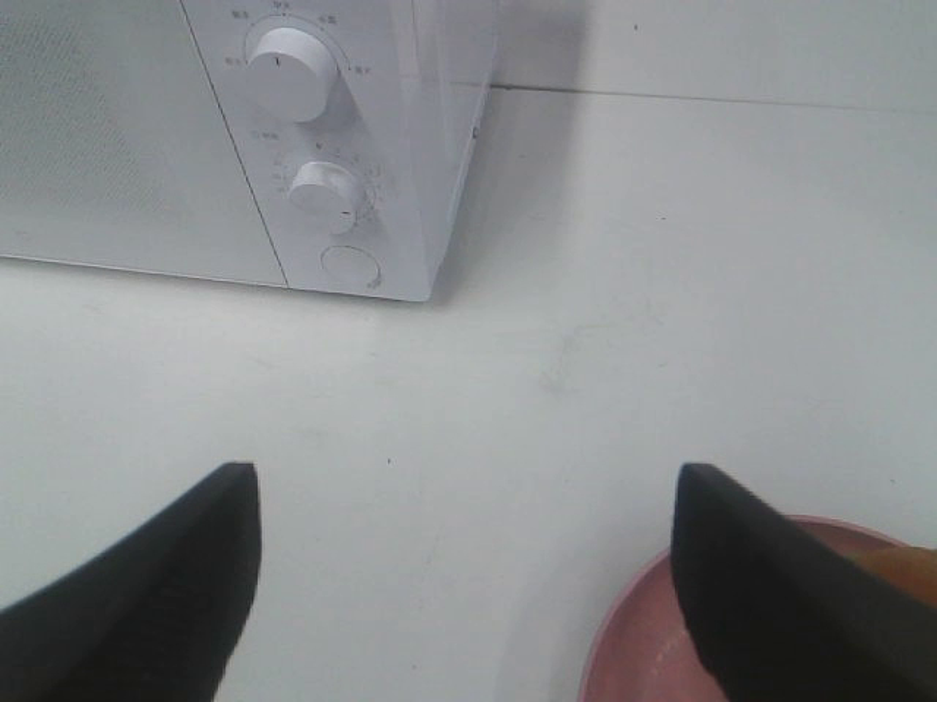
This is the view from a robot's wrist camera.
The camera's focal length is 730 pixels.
Operator: Which side of the frame should the arm head for if it wants to avoid the pink plate at (641, 658): right or left?
Robot: left
Operator: Is the claim 'the pink plate at (641, 658) is not on the right side of the photo' correct?
Robot: no
Operator: Which way should the gripper move sideways to bump into the round door button at (290, 66), right or left, from the camera's view?
Robot: left
